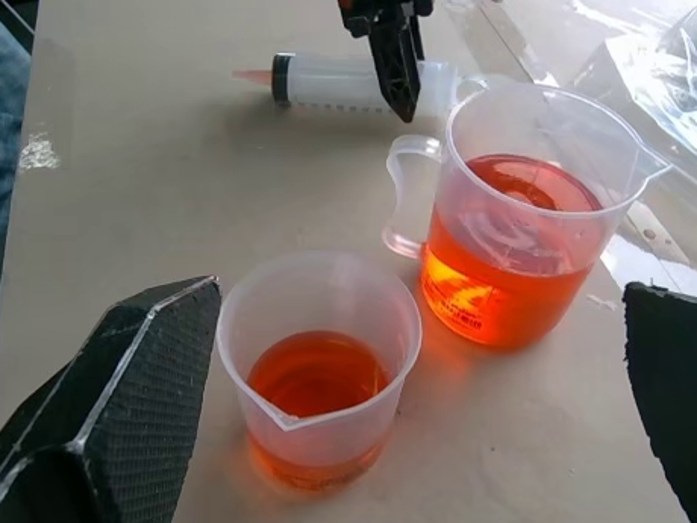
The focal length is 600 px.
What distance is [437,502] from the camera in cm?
26.3

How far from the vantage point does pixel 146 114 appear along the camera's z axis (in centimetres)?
42.5

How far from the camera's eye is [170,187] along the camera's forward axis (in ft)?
1.249

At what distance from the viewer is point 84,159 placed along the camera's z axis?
39.3 centimetres

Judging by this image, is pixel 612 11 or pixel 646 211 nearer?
pixel 646 211

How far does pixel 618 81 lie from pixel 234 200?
0.929 feet

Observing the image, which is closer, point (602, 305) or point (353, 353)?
point (353, 353)

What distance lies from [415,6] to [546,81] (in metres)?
0.158

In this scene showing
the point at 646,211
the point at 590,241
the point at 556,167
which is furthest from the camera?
the point at 646,211

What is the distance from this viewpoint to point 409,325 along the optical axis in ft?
0.808

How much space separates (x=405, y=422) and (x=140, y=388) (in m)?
0.232

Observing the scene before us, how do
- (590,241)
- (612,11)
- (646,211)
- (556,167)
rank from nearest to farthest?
(590,241)
(556,167)
(646,211)
(612,11)

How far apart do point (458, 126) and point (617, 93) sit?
0.204 meters

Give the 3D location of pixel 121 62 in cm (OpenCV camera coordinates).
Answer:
(-17.3, -15.1, 46.4)

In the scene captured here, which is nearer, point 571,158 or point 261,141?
point 571,158

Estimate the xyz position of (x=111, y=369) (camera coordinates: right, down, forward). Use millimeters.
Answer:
(-27, 12, 67)

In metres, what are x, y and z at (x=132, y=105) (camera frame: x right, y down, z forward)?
(-0.153, -0.111, 0.432)

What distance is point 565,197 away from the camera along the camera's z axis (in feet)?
1.000

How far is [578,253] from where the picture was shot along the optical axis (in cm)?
26.4

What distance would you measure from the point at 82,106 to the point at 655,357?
1.411 feet

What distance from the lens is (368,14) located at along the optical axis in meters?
0.370

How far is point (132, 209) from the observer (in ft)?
1.202

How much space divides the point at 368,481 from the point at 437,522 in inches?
1.35
